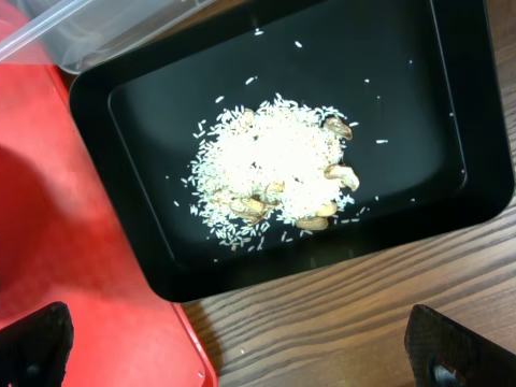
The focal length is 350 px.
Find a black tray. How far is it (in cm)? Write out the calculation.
Position in the image: (407, 43)
Opposite edges: (103, 181), (495, 79)
Apparent size = sqrt((495 - 103)^2 + (181 - 79)^2) = 405 px
Actual size ≈ 27.2 cm
Depth = focal length * actual size / apparent size = 350 * 27.2 / 405 = 23.5 cm
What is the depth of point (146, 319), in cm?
32.8
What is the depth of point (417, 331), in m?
0.090
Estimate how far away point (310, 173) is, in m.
0.270
